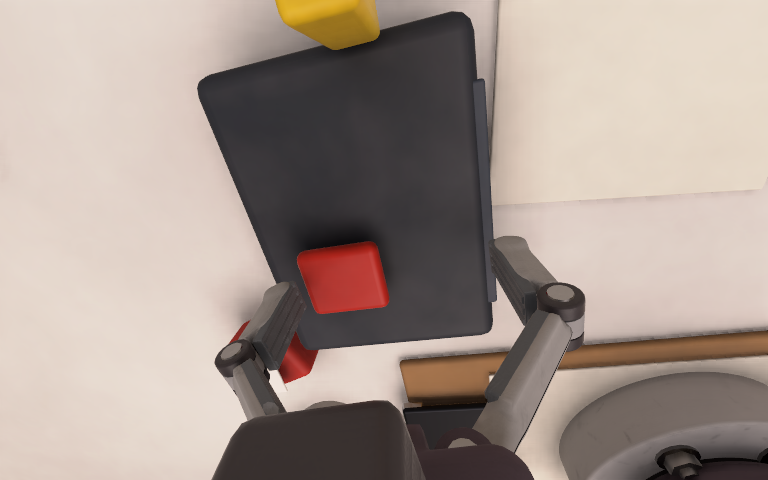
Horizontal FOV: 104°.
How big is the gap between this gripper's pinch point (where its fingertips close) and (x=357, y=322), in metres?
0.060

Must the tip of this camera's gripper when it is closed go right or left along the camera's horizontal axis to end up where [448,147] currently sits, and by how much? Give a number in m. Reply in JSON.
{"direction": "right", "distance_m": 0.025}

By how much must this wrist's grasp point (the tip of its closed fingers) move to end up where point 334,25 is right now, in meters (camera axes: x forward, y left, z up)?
(-0.050, 0.016, 0.073)

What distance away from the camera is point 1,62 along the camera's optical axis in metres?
0.178

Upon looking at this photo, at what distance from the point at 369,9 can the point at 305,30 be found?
19 millimetres

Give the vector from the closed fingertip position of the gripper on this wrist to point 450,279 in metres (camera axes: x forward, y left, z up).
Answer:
(0.030, -0.032, -0.004)

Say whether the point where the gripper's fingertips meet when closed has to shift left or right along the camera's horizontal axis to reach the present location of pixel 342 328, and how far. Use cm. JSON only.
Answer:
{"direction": "left", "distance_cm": 2.8}

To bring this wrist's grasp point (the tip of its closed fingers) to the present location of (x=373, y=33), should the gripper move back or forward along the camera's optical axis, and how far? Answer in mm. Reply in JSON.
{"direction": "back", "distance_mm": 28}

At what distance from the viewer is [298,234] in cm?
15.4

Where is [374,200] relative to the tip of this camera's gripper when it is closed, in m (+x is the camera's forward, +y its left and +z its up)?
(0.014, 0.008, 0.035)

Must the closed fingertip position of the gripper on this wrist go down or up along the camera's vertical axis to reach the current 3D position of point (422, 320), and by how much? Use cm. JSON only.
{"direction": "down", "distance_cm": 2.9}

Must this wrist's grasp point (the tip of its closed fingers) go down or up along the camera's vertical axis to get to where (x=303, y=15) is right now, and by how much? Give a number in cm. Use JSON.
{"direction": "up", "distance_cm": 6.9}

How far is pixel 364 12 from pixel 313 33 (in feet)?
0.049

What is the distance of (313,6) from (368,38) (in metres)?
0.041

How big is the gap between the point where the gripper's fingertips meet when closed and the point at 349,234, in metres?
0.037

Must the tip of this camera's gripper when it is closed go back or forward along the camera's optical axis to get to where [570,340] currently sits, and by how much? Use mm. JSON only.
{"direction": "back", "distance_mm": 43}

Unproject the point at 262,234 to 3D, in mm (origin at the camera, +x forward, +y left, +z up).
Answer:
(156, 63, 3)

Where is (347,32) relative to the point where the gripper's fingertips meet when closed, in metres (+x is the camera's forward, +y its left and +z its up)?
(-0.039, 0.014, 0.078)

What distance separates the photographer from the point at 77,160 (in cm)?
20.1

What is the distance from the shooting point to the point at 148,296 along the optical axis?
0.248 m
